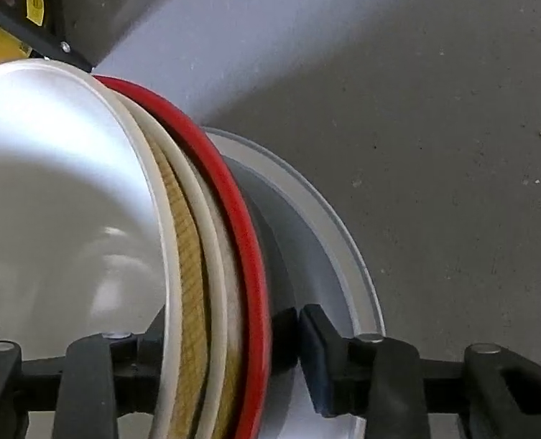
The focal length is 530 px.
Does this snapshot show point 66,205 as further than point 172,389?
Yes

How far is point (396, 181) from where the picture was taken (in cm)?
22.1

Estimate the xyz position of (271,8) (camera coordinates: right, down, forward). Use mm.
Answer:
(2, -111, 266)

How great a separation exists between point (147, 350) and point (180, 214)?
0.03 m

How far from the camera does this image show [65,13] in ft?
1.10

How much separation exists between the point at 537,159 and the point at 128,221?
0.529ft

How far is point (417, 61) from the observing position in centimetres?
22.8

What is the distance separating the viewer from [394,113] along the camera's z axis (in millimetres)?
228

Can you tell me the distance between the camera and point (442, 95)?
22.1 centimetres

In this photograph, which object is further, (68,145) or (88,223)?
(88,223)

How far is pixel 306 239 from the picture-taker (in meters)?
0.16

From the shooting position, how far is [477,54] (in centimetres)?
21.8

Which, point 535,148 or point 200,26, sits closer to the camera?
point 535,148

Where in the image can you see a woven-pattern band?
(186, 256)

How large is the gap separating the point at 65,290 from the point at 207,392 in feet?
0.34

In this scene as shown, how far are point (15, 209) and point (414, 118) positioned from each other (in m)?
0.17

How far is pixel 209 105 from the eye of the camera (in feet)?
0.88

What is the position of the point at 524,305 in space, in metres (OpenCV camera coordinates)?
(0.099, 0.034, 0.190)
